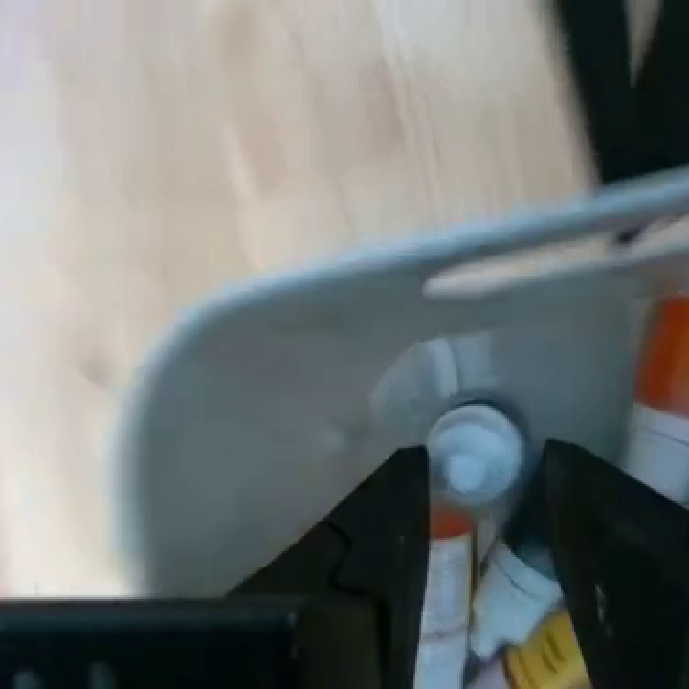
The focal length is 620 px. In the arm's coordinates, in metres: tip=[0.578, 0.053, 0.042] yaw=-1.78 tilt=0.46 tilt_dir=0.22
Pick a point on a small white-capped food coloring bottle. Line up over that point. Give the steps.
Small white-capped food coloring bottle: pixel (475, 450)
Going straight down, the gripper lands at: (489, 452)
Offset right in the picture ≈ -0.002 m
Offset up in the picture ≈ 0.001 m
Picture right, in the arm's axes = (cos(yaw), sin(yaw)) = (cos(-1.78), sin(-1.78)) = (-0.208, -0.978)
Picture up, in the arm's axes = (-sin(yaw), cos(yaw)) = (0.978, -0.208)
Move = offset right * picture right + offset up * picture up = -0.002 * (-0.208, -0.978) + 0.001 * (0.978, -0.208) = (0.001, 0.002) m
New position = tip + move = (0.578, 0.053) + (0.001, 0.002) = (0.579, 0.055) m
Length of the move = sqrt(0.001^2 + 0.002^2) = 0.002 m
Lined up already (within 0.02 m)? 0.002 < 0.02, so yes
